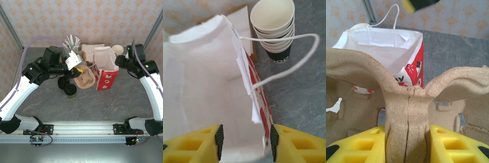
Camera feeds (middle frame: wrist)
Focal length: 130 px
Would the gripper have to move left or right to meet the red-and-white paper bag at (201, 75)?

left

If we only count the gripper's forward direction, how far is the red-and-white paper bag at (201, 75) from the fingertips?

21.6 centimeters

